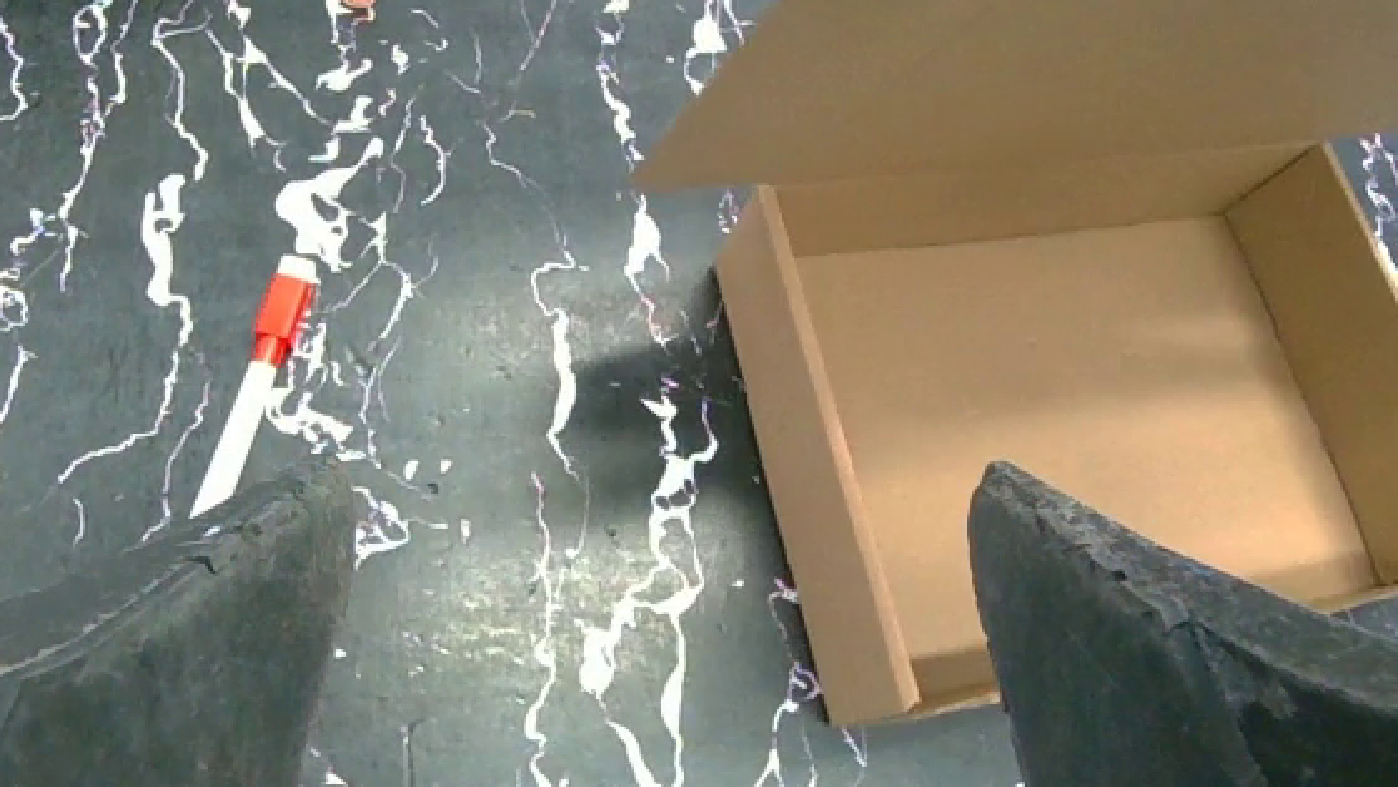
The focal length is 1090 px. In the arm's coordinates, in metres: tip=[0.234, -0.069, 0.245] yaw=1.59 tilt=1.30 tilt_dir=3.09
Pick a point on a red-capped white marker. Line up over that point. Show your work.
Red-capped white marker: at (279, 319)
Going straight down, the gripper lands at: (503, 674)
Error right in the image ≈ -0.086 m
Error up in the image ≈ 0.115 m
Image right, in the arm's axes = (cos(yaw), sin(yaw)) = (cos(1.59), sin(1.59)) = (-0.019, 1.000)
Image up, in the arm's axes = (-sin(yaw), cos(yaw)) = (-1.000, -0.019)
Move = error right × image right + error up × image up = -0.086 × (-0.019, 1.000) + 0.115 × (-1.000, -0.019) = (-0.113, -0.088) m
New position = tip + move = (0.234, -0.069) + (-0.113, -0.088) = (0.121, -0.157) m
Distance to move = √((-0.113)² + (-0.088)²) = 0.143 m
Lined up to begin with (within 0.02 m)? 0.143 ≥ 0.02, so no
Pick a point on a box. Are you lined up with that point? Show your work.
Box: at (1053, 276)
Going straight down, the gripper lands at: (503, 674)
Error right in the image ≈ 0.225 m
Error up in the image ≈ 0.173 m
Image right, in the arm's axes = (cos(yaw), sin(yaw)) = (cos(1.59), sin(1.59)) = (-0.019, 1.000)
Image up, in the arm's axes = (-sin(yaw), cos(yaw)) = (-1.000, -0.019)
Move = error right × image right + error up × image up = 0.225 × (-0.019, 1.000) + 0.173 × (-1.000, -0.019) = (-0.177, 0.222) m
New position = tip + move = (0.234, -0.069) + (-0.177, 0.222) = (0.057, 0.153) m
Distance to move = √((-0.177)² + 0.222²) = 0.284 m
Lined up (within 0.02 m)? 0.284 ≥ 0.02, so no
